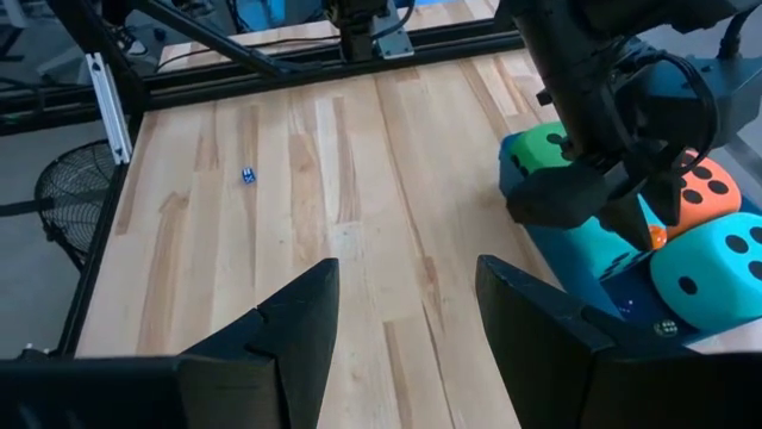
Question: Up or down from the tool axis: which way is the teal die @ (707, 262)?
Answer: down

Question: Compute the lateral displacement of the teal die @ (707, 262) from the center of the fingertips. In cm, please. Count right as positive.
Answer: 26.5

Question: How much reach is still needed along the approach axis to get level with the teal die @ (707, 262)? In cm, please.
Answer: 19.2

